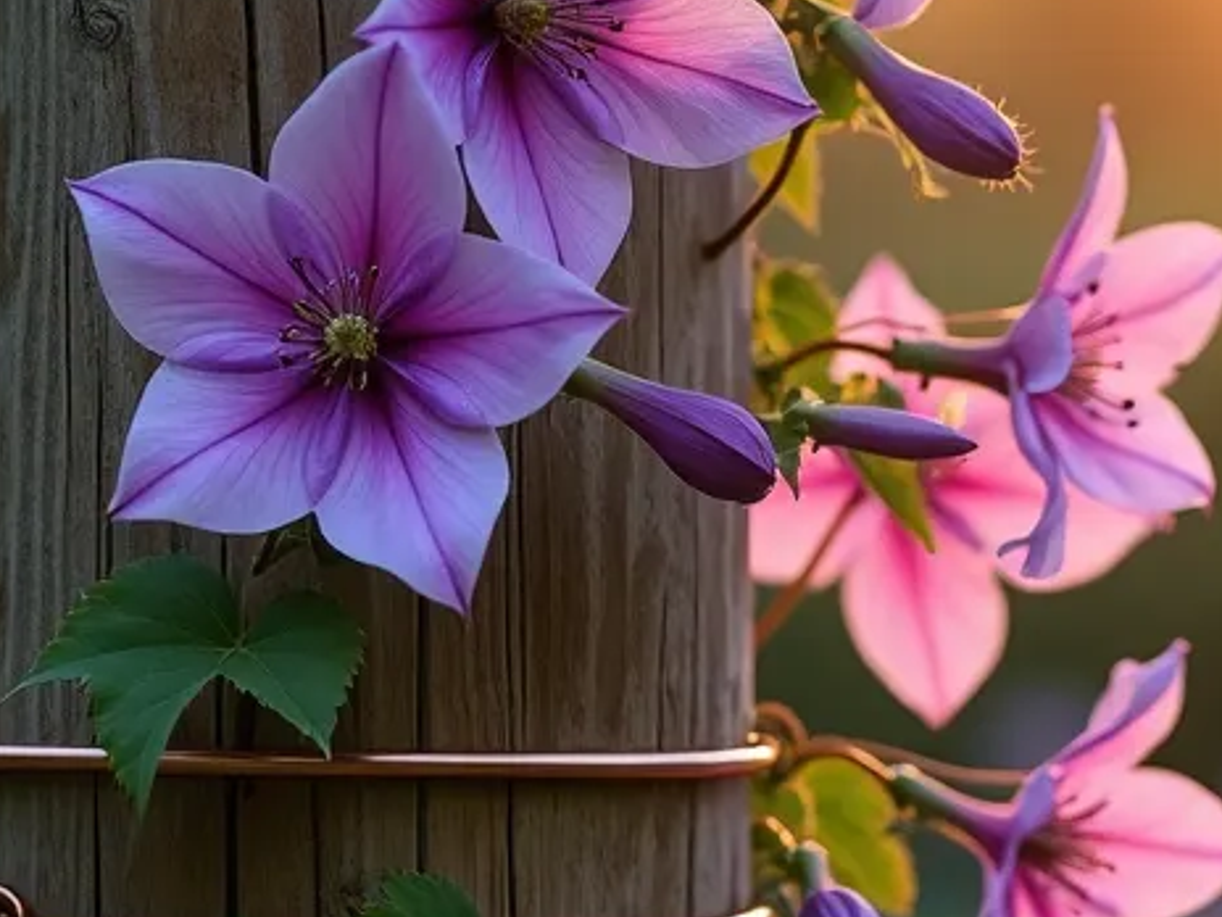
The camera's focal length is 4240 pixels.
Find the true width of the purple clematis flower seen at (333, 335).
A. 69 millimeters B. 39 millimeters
A

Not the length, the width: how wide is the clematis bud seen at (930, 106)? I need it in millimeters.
11 millimeters.

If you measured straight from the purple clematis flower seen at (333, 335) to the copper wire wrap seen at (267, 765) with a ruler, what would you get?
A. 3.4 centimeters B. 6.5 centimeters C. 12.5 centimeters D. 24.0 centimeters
B

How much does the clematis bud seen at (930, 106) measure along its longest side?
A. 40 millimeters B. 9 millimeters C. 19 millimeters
A

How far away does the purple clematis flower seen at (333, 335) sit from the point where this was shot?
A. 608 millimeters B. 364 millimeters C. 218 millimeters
A

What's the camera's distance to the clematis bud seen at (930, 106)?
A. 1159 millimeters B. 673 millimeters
B

